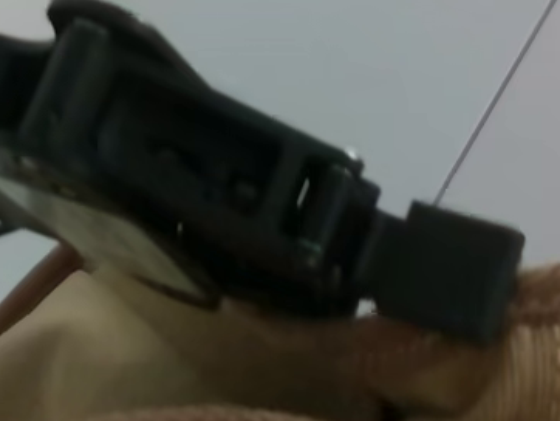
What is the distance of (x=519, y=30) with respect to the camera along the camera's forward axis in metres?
0.634

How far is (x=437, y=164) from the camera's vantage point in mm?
624

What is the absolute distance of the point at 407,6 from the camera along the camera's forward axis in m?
0.681

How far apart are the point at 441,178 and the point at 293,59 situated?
0.528ft

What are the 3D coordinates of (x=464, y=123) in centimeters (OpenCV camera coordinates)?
(12.0, -5.7, 62.6)

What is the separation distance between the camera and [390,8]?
0.687 meters

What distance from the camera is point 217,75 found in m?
0.738

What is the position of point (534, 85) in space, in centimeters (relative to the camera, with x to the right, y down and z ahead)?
(16.0, -7.9, 61.4)

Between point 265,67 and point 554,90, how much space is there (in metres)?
0.217

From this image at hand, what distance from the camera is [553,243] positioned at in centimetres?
57.1

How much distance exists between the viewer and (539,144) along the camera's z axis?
59.8 centimetres

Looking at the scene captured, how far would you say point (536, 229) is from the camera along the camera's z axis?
0.579 meters

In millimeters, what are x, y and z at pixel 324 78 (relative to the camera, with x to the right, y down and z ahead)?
(32, -96, 691)

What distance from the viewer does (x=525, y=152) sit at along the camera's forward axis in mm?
600
